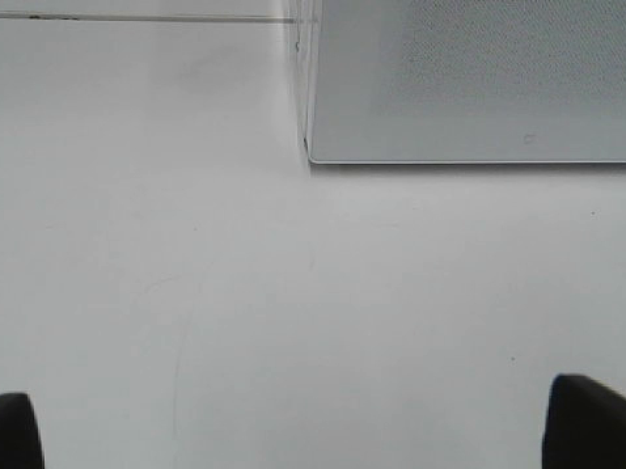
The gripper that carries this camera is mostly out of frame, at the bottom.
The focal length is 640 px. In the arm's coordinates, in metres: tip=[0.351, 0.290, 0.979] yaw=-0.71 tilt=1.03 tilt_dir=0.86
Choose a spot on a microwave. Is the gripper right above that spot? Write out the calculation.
Microwave: at (507, 79)
Spot straight below the gripper: below the image
Error right in the image ~ 0.159 m
Error up in the image ~ 0.358 m
Image right, in the arm's axes = (cos(yaw), sin(yaw)) = (cos(-0.71), sin(-0.71)) = (0.758, -0.652)
Image up, in the arm's axes = (-sin(yaw), cos(yaw)) = (0.652, 0.758)
Move = error right * image right + error up * image up = 0.159 * (0.758, -0.652) + 0.358 * (0.652, 0.758) = (0.354, 0.168) m
Target = tip + move = (0.351, 0.290) + (0.354, 0.168) = (0.705, 0.458) m
Length of the move = sqrt(0.354**2 + 0.168**2) = 0.392 m
Lined up (within 0.02 m)? 0.392 >= 0.02, so no
